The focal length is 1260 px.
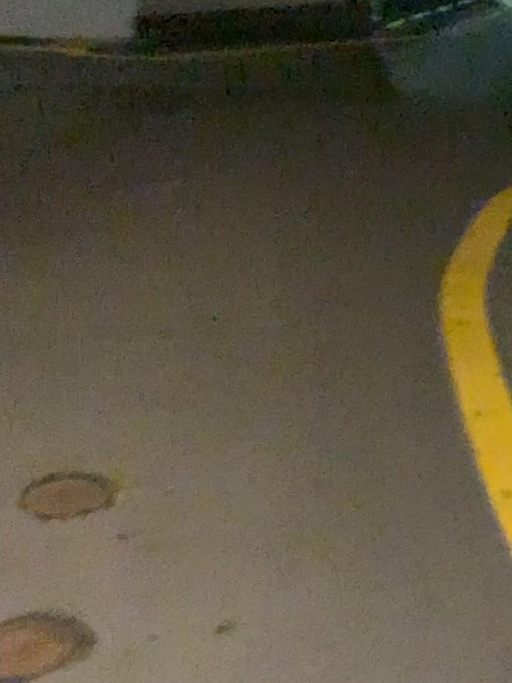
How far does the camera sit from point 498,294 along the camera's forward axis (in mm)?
4519

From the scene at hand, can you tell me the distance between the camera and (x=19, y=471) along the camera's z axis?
329 cm

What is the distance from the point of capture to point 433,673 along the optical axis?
7.94 ft

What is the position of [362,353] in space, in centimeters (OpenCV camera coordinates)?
(34, 4, 402)

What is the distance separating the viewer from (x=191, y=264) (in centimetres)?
490

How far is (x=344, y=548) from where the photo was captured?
2.88 meters

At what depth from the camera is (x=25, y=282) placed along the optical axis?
4.75 m

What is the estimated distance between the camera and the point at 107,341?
164 inches

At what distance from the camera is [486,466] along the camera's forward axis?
326 centimetres

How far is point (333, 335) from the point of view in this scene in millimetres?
4174
